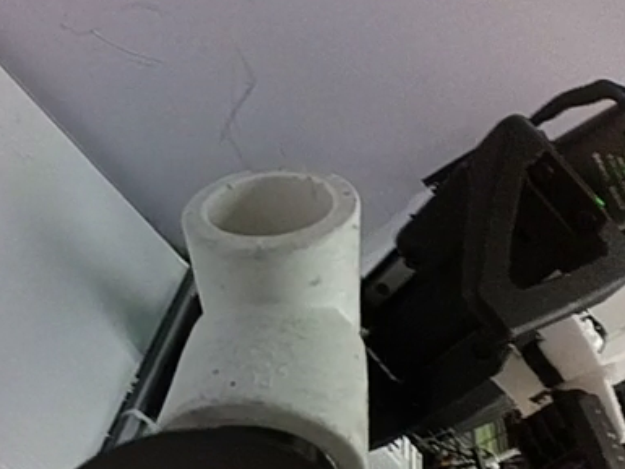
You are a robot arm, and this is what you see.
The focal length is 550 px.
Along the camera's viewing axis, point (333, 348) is 0.089m out.
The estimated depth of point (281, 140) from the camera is 0.653m.
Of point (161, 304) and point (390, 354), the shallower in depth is point (390, 354).
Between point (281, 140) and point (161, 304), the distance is 0.240m.
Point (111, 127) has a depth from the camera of 0.647m.
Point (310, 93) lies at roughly 0.620m from the camera.
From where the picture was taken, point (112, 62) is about 0.610m away.
